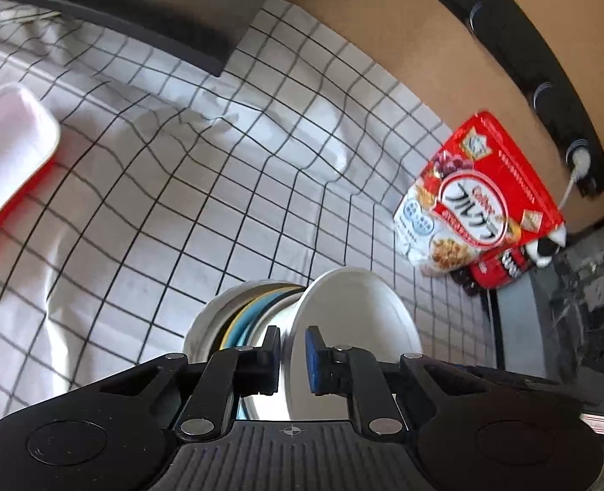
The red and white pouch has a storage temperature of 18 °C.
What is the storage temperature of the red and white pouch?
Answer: The storage temperature of the red and white pouch is 18 °C.
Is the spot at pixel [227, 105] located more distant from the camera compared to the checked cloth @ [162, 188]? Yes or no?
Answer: yes
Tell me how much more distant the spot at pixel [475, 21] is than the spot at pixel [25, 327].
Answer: about 114 mm
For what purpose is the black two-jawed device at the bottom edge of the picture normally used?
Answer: Gripping and holding objects.
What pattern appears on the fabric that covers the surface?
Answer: The fabric has a grid pattern of dark lines on a white background.
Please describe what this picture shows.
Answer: A black gripper is positioned over a group of nested dishes on a covered table, with a red and white food pouch, a dark object with a red label and part of a pale tray nearby.
